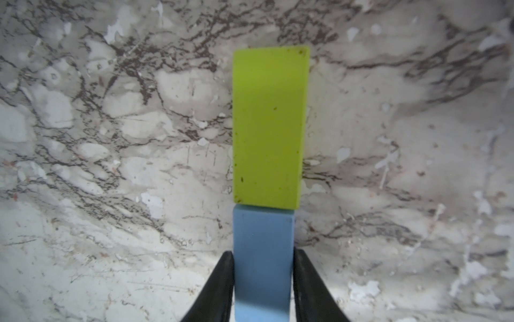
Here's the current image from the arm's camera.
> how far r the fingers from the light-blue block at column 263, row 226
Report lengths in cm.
2.9 centimetres
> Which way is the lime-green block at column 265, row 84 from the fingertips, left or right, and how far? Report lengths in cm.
0.2 centimetres right
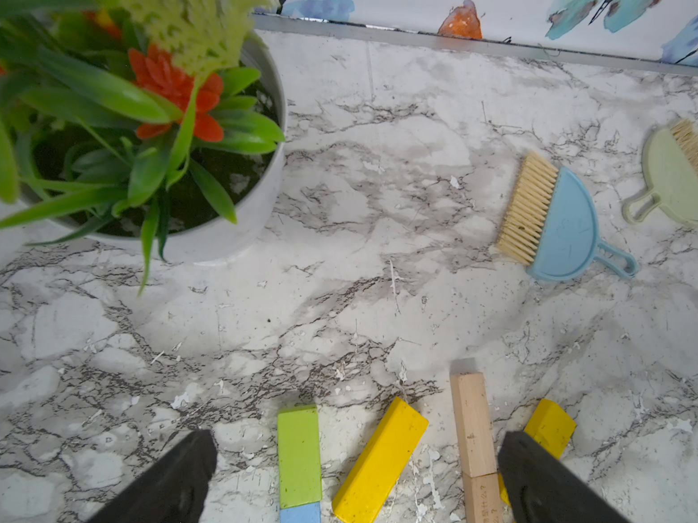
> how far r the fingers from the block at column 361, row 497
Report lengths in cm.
16.6 centimetres
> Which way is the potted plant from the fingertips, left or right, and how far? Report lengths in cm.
6.2 centimetres left
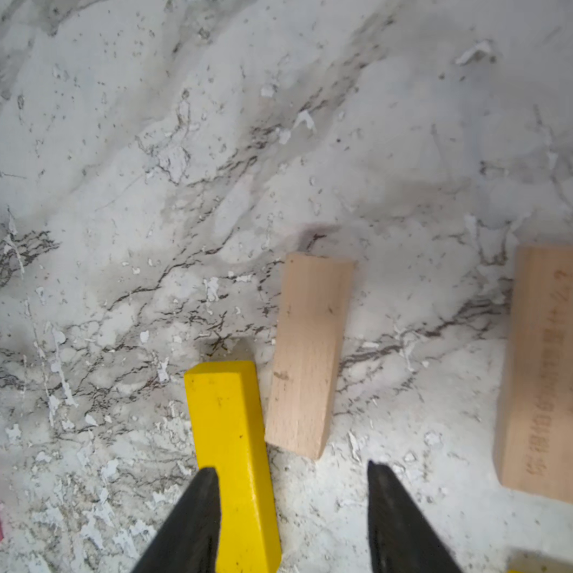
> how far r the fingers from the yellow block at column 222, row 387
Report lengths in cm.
6.7 centimetres
